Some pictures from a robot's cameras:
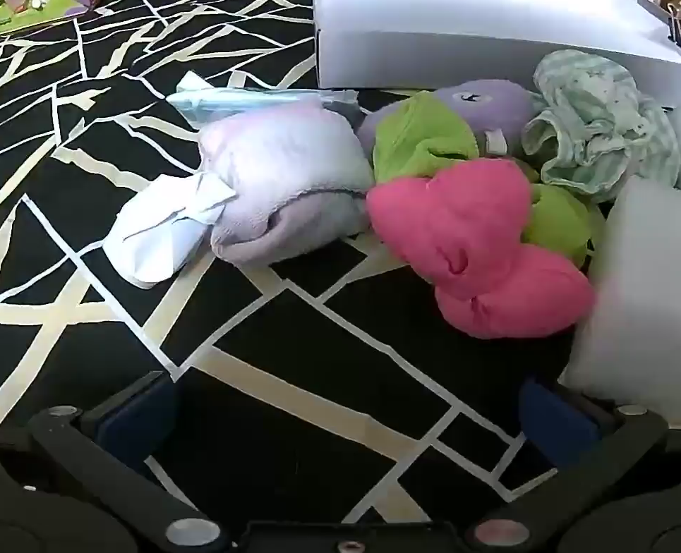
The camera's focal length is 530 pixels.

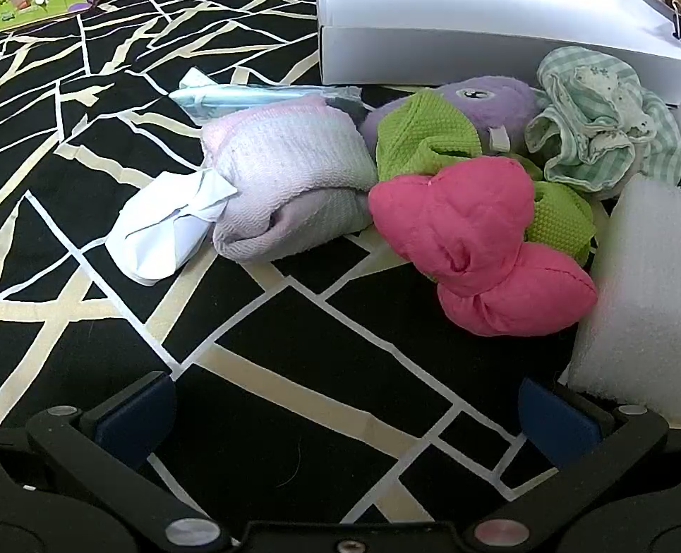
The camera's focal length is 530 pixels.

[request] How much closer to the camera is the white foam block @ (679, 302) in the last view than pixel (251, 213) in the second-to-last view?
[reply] 3.9 cm
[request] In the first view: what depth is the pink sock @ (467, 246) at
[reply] approx. 13.5 cm
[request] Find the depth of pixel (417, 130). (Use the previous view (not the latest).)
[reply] approx. 15.3 cm
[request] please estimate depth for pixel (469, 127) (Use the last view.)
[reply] approx. 15.1 cm
